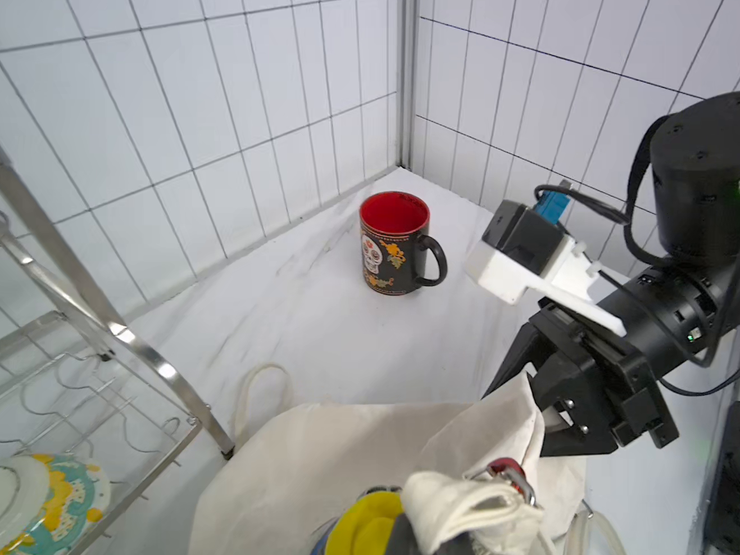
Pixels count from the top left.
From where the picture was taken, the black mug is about 57.8 cm away.
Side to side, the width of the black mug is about 9.4 cm.
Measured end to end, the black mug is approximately 14.5 cm.
